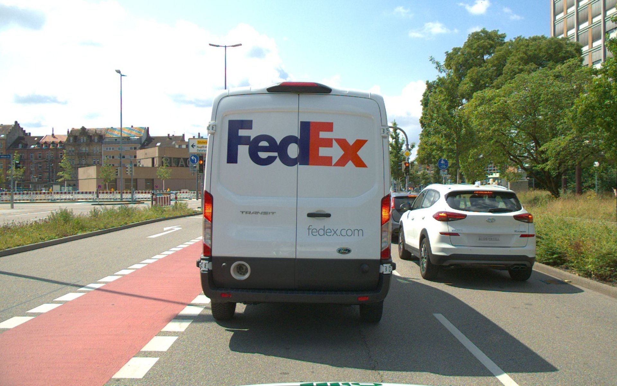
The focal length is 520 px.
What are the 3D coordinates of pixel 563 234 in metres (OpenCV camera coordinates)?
(5.01, 0.85, 10.39)

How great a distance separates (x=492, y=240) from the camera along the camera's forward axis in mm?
8519

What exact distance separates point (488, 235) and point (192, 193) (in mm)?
64079

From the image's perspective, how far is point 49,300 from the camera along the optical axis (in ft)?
23.1

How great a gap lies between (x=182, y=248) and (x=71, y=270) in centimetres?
380

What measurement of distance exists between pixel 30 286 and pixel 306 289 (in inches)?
204

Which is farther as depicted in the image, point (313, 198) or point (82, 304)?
point (82, 304)

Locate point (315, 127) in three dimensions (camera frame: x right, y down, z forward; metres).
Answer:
(0.02, -0.59, 5.21)

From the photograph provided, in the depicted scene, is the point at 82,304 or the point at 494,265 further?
the point at 494,265

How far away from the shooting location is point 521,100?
33598 millimetres

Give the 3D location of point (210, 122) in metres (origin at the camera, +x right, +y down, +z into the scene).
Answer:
(-1.03, -0.65, 5.23)

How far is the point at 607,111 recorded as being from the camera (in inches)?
683

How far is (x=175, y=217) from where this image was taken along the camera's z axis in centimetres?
2438

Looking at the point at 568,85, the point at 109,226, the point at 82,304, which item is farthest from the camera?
the point at 568,85

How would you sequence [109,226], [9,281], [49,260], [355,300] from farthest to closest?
1. [109,226]
2. [49,260]
3. [9,281]
4. [355,300]

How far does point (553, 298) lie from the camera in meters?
7.63

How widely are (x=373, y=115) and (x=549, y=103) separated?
27.0m

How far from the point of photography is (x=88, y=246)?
518 inches

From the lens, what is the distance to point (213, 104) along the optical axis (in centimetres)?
519

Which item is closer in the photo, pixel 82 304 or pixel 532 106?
pixel 82 304

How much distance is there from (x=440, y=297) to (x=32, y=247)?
9.50 m

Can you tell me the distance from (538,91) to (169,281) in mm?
27507

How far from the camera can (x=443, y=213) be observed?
8829 mm
